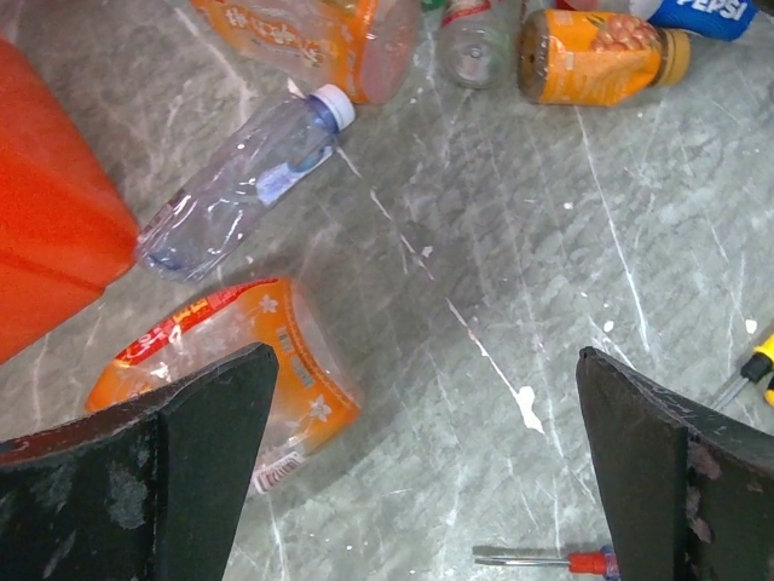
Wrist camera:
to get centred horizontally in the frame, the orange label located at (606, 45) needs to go left.
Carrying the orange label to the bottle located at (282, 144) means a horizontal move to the left in the frame.
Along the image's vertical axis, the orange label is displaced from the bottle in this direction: up.
